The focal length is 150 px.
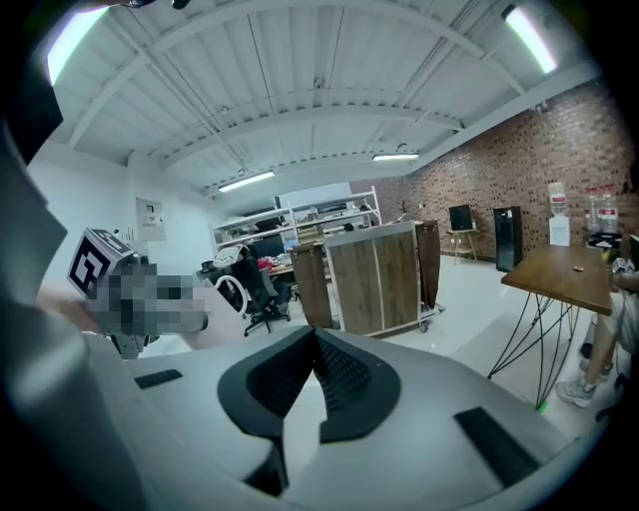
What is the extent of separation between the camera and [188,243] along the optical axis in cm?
223.7

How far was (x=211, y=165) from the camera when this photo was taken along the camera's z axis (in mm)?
2272

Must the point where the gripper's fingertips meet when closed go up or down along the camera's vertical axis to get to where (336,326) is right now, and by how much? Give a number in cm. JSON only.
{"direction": "down", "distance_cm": 63.4}

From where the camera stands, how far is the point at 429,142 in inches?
104.05

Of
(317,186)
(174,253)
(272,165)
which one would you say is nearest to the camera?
(174,253)

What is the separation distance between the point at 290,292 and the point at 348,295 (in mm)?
1472

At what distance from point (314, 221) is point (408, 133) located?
2.821 meters

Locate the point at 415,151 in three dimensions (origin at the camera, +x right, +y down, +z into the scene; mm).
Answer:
(2726, -2738, 3136)

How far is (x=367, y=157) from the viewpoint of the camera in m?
3.191

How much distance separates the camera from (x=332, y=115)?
163.5 centimetres

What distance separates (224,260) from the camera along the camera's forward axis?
1.435 metres

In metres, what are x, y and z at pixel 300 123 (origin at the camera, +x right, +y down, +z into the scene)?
(-0.203, -1.845, 1.745)

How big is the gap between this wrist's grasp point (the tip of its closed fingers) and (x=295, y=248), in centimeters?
104.1

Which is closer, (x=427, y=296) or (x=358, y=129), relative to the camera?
(x=427, y=296)

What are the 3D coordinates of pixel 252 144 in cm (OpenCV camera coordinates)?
(-105.0, -183.8, 211.2)

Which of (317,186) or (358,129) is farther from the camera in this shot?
(317,186)

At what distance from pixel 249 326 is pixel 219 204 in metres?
3.418

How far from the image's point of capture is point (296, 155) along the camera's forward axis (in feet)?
9.271

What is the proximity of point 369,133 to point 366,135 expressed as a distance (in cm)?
7.4

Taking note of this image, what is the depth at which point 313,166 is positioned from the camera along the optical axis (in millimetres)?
3184

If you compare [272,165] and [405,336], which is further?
[272,165]

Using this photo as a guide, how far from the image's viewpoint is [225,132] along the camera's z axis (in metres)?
1.583

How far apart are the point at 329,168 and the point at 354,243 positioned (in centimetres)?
333.0

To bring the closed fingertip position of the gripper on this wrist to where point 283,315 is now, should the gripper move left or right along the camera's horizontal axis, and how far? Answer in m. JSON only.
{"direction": "left", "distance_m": 0.457}

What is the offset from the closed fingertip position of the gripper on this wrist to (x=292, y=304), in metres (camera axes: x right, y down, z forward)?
(-0.362, 0.806, 2.289)

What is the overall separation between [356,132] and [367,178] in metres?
1.625

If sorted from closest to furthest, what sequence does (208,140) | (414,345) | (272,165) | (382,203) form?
(414,345)
(208,140)
(272,165)
(382,203)
